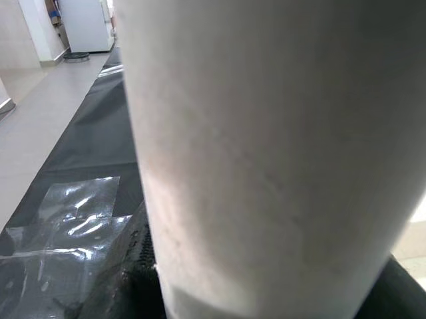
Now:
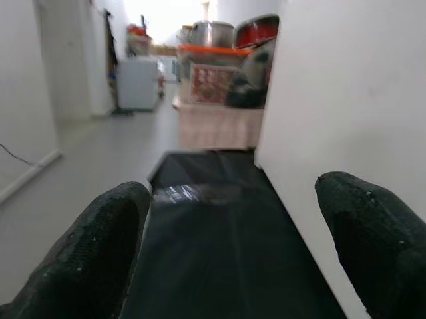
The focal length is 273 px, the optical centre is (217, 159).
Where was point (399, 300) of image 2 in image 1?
on the gripper
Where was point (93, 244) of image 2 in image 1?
on the gripper
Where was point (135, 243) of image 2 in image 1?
on the gripper
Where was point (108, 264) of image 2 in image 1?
on the gripper
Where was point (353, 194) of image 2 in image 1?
on the gripper
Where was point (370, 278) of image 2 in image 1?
on the gripper
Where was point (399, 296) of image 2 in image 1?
on the gripper
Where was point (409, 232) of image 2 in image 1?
on the gripper
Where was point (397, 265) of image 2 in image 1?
on the gripper
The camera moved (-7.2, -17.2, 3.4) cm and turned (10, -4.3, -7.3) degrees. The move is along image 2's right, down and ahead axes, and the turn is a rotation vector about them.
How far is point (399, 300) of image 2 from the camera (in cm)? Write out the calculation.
In image 1: it moves with the camera, so can't triangulate
Depth: about 6.0 cm
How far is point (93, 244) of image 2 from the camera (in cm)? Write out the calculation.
In image 1: it moves with the camera, so can't triangulate
Depth: about 6.4 cm
